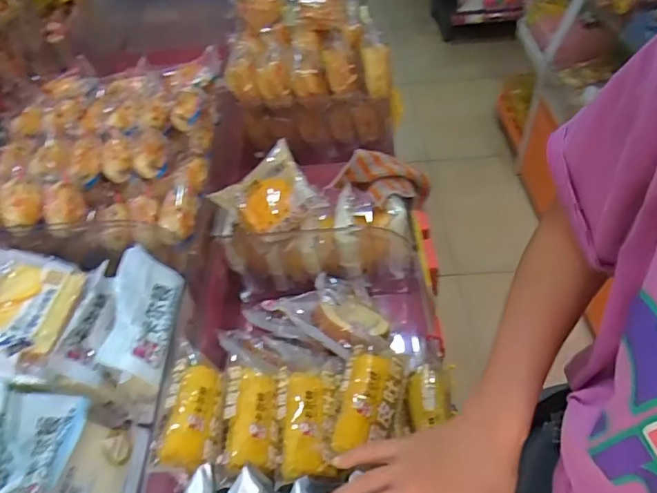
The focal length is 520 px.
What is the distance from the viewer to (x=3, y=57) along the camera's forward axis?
0.773 metres

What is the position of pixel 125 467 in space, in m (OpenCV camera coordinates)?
(-0.213, 0.232, 0.543)

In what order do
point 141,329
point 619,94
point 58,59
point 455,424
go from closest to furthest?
point 619,94 < point 455,424 < point 141,329 < point 58,59

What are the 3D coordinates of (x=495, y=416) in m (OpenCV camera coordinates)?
(0.129, 0.131, 0.400)

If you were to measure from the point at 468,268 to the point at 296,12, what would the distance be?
42.07 inches

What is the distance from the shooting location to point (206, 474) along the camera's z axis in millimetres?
470

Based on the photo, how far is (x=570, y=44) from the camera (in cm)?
182.5

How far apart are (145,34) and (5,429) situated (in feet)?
3.787

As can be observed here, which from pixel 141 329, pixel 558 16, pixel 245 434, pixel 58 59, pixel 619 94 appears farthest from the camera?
pixel 558 16

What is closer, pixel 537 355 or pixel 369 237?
pixel 537 355

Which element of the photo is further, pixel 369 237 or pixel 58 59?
pixel 58 59

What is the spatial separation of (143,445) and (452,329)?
1.260 meters

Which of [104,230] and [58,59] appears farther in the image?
[58,59]

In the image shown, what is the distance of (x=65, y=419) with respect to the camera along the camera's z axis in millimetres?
506

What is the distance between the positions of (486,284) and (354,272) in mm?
1080

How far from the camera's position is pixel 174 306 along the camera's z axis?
0.576 meters

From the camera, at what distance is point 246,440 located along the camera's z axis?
0.484 m

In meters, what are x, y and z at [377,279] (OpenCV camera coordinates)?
(0.077, 0.052, 0.804)

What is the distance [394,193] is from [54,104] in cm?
53.0

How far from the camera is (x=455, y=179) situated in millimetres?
1941

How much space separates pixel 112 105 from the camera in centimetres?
77.3

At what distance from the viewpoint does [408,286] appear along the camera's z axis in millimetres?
809

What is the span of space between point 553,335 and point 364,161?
461 millimetres
